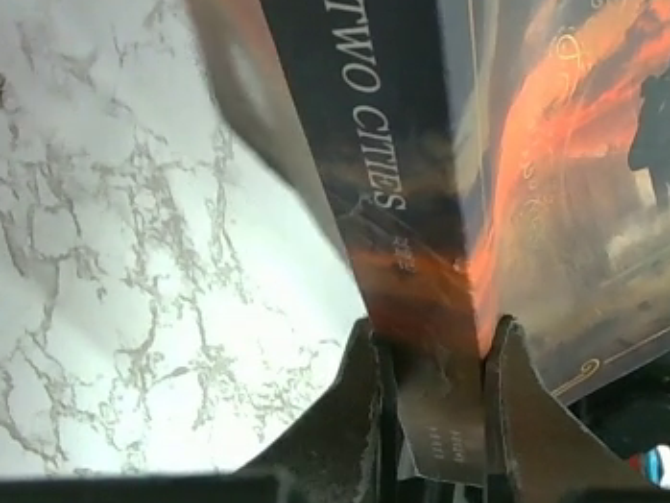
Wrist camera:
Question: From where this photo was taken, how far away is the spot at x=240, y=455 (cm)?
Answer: 27.6 centimetres

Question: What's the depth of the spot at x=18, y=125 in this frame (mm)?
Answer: 232 millimetres

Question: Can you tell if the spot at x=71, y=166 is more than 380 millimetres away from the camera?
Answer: no

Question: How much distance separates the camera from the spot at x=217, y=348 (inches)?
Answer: 11.0 inches

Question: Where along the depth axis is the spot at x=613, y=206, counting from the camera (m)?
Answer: 0.161 metres

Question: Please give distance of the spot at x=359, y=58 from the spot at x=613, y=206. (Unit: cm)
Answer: 9.3 centimetres

